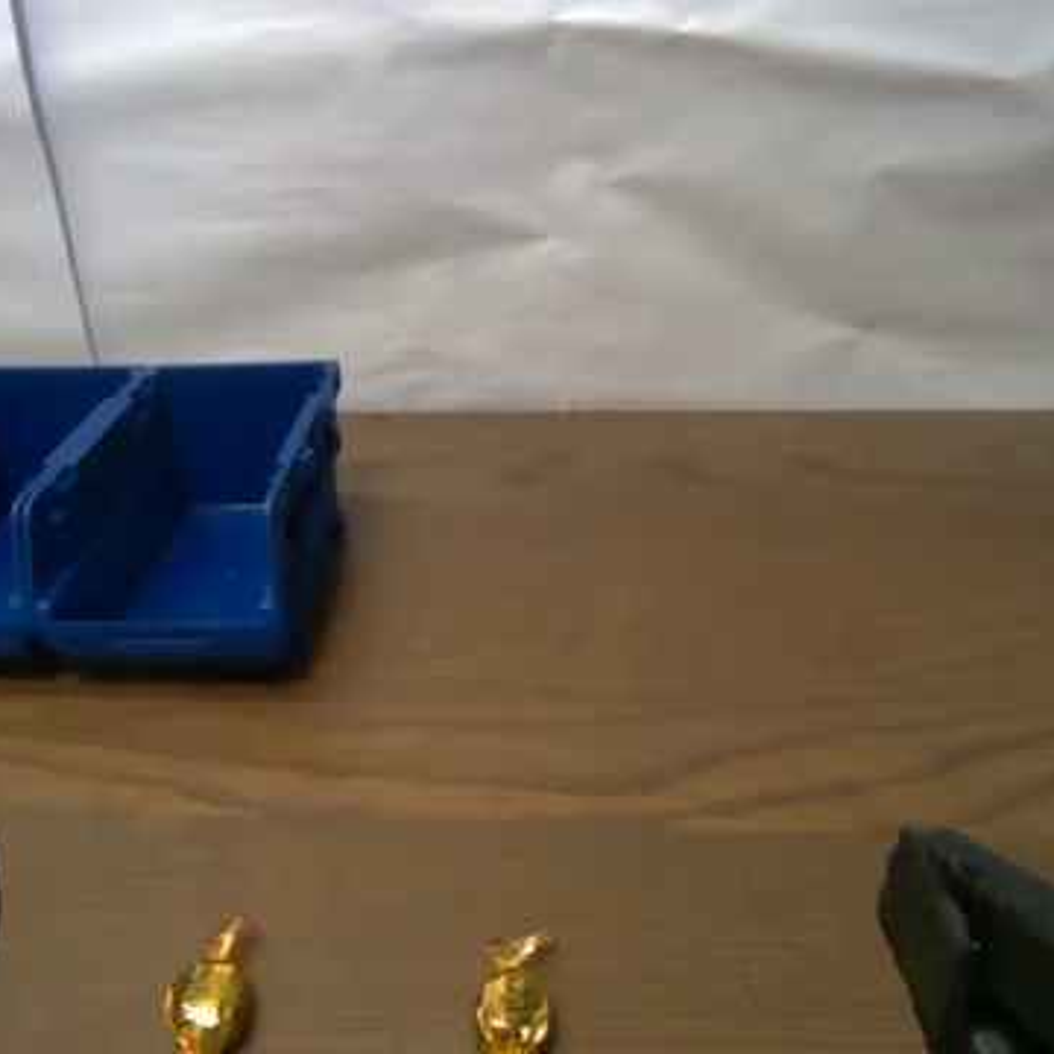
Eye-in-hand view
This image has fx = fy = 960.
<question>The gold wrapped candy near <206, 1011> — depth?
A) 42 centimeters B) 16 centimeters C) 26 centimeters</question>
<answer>C</answer>
